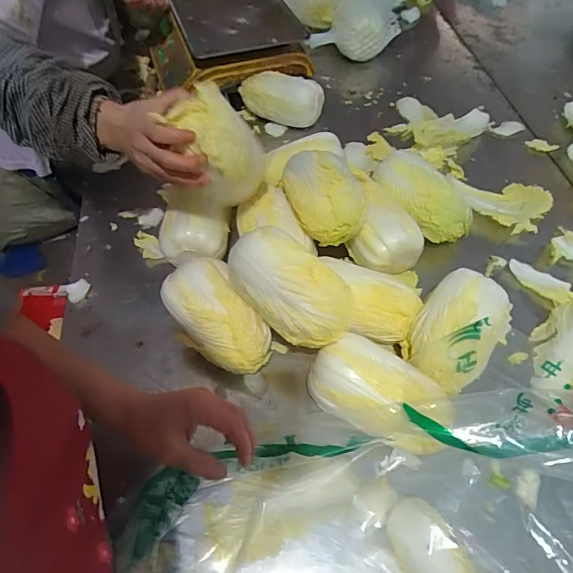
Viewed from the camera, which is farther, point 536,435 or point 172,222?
point 172,222

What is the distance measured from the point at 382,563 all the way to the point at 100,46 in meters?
0.961

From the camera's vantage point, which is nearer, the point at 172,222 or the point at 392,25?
the point at 172,222

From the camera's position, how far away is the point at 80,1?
74.2 cm

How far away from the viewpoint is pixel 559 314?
24.46 inches

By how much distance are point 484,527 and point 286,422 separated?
0.257m

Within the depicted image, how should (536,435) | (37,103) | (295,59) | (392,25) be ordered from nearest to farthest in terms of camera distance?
(536,435) → (37,103) → (295,59) → (392,25)

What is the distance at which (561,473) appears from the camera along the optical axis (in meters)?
0.401

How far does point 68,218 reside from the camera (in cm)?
176.1

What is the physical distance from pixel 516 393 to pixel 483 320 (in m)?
0.091

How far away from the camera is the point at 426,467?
505 millimetres

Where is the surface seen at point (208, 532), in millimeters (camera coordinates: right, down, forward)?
(-88, 279, 473)

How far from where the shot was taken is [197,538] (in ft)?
1.537

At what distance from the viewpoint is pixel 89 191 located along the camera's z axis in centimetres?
81.0

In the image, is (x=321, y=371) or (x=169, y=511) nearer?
(x=169, y=511)

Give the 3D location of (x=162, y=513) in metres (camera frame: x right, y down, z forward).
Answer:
(-0.129, 0.237, 0.435)

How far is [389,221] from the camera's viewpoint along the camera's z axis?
63.1cm

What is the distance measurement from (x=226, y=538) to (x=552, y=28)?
4.689 ft

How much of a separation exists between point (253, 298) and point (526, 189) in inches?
21.67

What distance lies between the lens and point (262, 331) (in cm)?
54.7

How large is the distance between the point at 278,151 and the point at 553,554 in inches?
25.69

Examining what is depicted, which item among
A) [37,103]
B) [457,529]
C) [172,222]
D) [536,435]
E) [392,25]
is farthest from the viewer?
[392,25]

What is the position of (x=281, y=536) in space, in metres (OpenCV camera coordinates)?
(-0.005, 0.283, 0.474)
